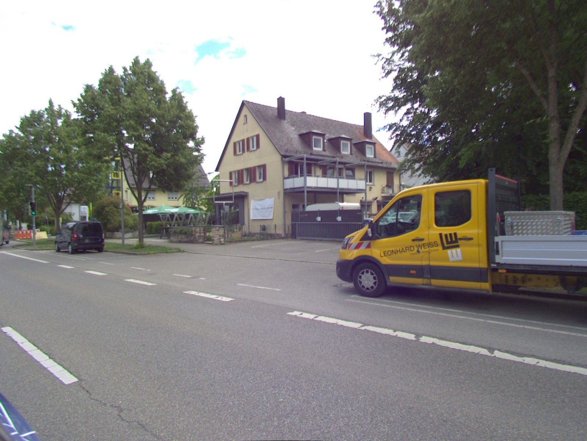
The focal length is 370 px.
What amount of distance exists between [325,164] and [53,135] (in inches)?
917

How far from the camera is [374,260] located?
7.18 meters

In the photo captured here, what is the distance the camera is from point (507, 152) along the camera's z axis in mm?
11515

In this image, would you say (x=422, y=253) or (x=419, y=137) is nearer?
(x=422, y=253)

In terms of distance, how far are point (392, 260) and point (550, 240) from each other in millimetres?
2513

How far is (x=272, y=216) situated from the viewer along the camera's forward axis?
2952 cm

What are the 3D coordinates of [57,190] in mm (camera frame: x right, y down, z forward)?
(-19549, -2444, 30074)

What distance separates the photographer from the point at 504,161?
11.4 meters

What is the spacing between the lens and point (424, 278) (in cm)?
658

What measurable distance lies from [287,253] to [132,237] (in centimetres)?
2218

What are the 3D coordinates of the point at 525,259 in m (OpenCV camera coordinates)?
(3.42, 0.55, 5.44)

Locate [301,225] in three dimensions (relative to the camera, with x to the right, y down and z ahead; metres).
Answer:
(0.51, 0.29, 24.94)

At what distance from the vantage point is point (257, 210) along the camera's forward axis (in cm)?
3122

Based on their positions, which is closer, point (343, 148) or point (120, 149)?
point (120, 149)

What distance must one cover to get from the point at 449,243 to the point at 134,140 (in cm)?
1621

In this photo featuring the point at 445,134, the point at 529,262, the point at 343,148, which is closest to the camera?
the point at 529,262

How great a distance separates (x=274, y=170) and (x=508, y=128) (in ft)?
60.4

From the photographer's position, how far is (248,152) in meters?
32.1

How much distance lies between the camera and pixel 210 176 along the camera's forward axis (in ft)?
158

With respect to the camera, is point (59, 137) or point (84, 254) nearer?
point (84, 254)

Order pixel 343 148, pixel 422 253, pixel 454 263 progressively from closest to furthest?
pixel 454 263
pixel 422 253
pixel 343 148

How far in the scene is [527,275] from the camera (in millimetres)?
5945

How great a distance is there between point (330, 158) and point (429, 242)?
2601 centimetres
